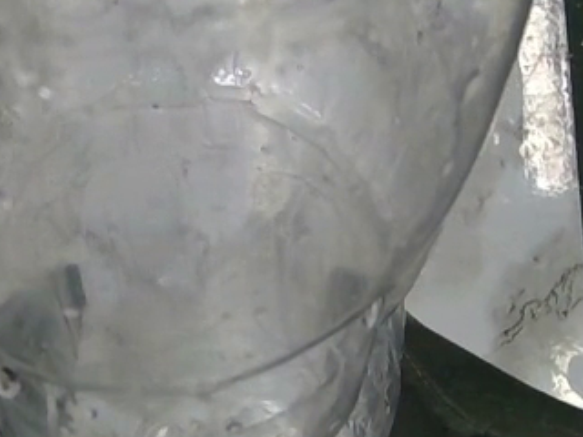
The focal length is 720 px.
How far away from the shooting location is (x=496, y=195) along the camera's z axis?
28.4 centimetres

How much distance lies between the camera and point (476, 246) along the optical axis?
0.282m

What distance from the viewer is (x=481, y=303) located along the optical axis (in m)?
0.279

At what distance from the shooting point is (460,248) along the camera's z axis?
28.3 centimetres

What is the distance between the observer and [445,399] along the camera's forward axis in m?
0.085

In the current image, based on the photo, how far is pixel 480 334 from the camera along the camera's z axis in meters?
0.278
